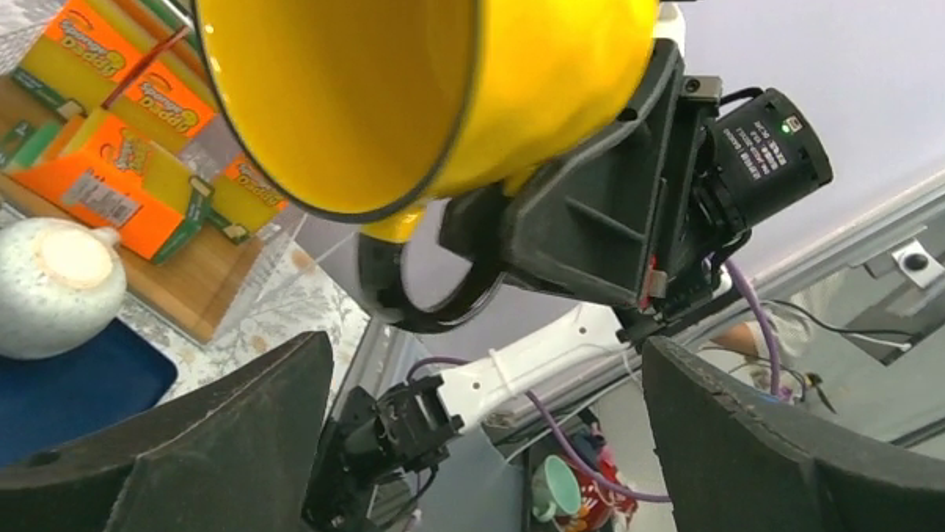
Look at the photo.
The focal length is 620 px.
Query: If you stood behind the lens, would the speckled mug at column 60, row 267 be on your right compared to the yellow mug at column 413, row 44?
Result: no
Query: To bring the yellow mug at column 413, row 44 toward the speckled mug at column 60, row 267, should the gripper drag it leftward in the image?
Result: yes
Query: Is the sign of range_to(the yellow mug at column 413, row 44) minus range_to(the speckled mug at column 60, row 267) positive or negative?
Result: negative
